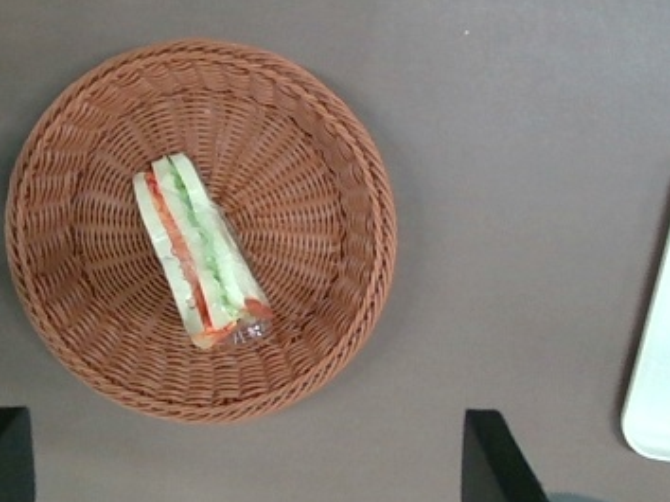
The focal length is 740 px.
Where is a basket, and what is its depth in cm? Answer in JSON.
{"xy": [284, 156], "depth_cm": 57.9}
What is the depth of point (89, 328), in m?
0.587
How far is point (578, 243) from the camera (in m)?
0.601
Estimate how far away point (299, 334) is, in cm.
59.1
